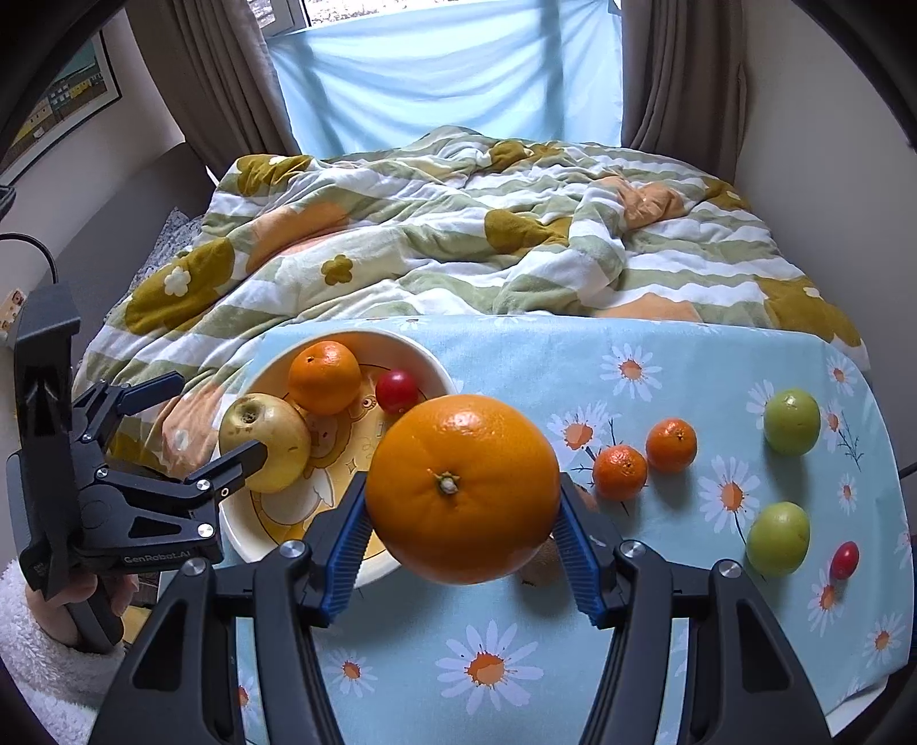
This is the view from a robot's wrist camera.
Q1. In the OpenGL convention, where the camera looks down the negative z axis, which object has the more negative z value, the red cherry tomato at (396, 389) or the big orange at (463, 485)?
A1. the red cherry tomato

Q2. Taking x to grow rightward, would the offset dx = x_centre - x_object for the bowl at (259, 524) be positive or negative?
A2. positive

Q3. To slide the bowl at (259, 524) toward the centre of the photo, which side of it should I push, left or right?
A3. left

